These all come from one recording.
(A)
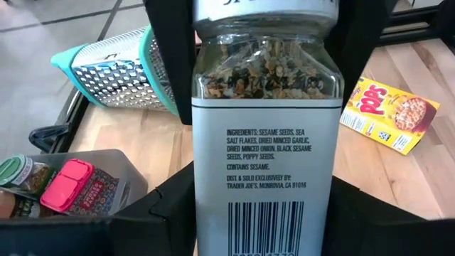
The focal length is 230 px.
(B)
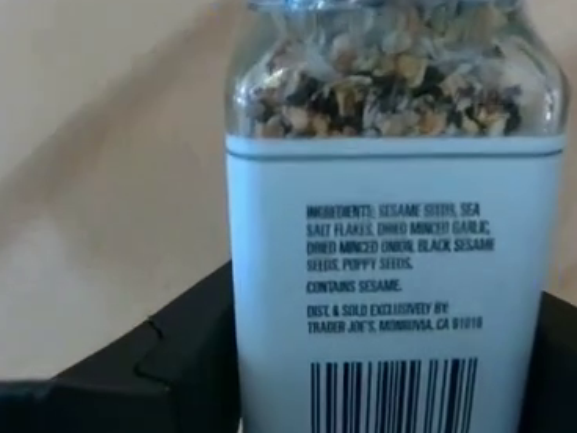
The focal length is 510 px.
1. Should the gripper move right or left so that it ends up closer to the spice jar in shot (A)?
left
